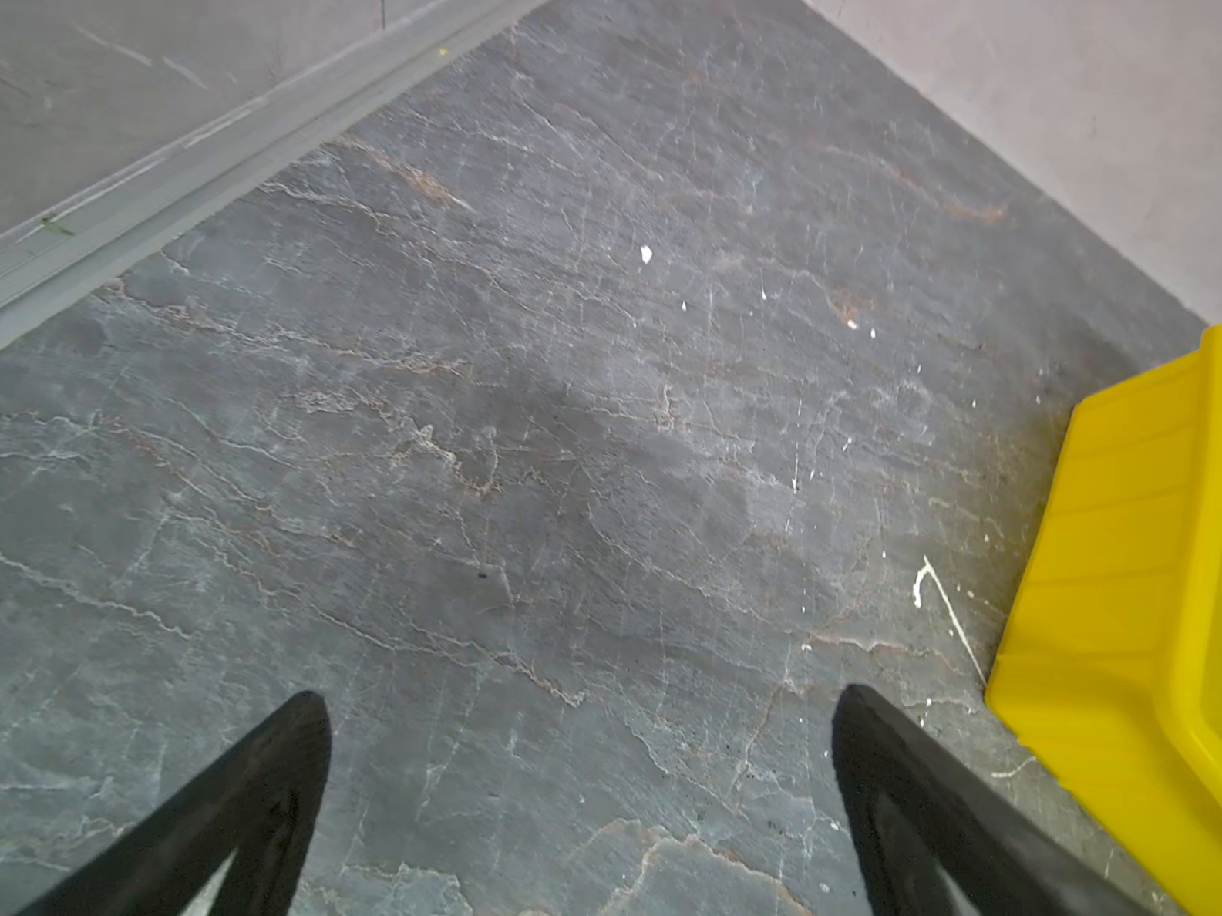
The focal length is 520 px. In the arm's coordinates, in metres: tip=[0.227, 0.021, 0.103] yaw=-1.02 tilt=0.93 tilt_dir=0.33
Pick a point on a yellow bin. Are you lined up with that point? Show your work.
Yellow bin: pixel (1157, 679)
Going straight down, the gripper lands at: (500, 714)
Gap right in the picture: about 0.218 m
Gap up in the picture: about 0.007 m
Picture right, in the arm's axes = (cos(yaw), sin(yaw)) = (cos(-1.02), sin(-1.02)) = (0.523, -0.852)
Picture up, in the arm's axes = (-sin(yaw), cos(yaw)) = (0.852, 0.523)
Move = gap right * picture right + gap up * picture up = 0.218 * (0.523, -0.852) + 0.007 * (0.852, 0.523) = (0.120, -0.182) m
Goal = tip + move = (0.227, 0.021) + (0.120, -0.182) = (0.347, -0.161) m
Distance to move = sqrt(0.120^2 + (-0.182)^2) = 0.218 m
Lined up (within 0.02 m)? 0.218 >= 0.02, so no
